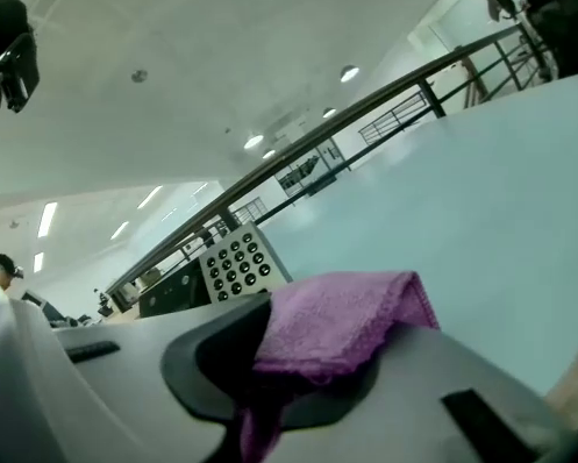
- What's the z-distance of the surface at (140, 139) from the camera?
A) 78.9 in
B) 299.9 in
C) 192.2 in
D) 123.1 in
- A
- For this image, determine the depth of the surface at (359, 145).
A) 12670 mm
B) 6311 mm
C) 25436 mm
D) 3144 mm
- B
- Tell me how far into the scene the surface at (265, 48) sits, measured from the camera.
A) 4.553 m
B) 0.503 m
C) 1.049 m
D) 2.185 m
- D
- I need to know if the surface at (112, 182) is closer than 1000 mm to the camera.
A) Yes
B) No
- B
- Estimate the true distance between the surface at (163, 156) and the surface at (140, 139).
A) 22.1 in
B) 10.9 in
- A
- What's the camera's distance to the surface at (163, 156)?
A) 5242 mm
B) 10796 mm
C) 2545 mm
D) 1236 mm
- C
